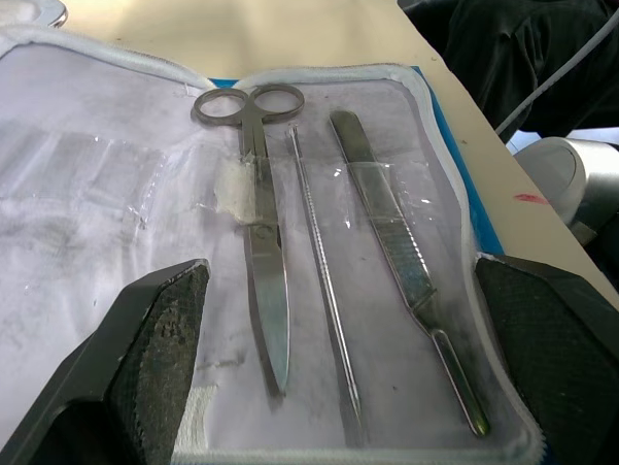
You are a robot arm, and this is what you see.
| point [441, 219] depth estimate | 11.6 cm |
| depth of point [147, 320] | 6.5 cm |
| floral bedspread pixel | Not in the image |
